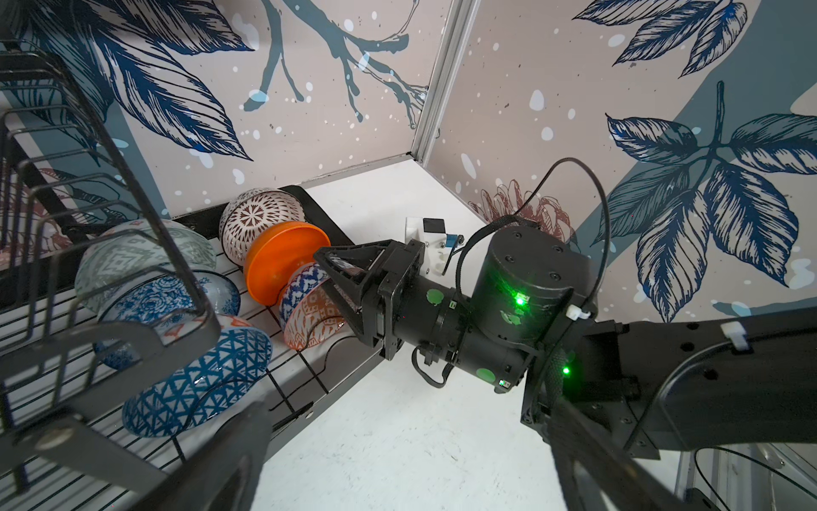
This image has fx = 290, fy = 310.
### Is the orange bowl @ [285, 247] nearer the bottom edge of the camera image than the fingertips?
No.

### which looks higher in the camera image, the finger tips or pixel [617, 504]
The finger tips are higher in the camera image.

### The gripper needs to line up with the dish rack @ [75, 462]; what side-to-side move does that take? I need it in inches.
Estimate: 4.8 inches left.

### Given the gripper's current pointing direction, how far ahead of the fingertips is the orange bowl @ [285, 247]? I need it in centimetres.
Roughly 26.0 centimetres ahead of the tips.

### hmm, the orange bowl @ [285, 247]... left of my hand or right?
It's left for the orange bowl @ [285, 247].

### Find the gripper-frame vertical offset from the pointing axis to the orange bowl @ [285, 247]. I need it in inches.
The gripper should go 2.8 inches down.

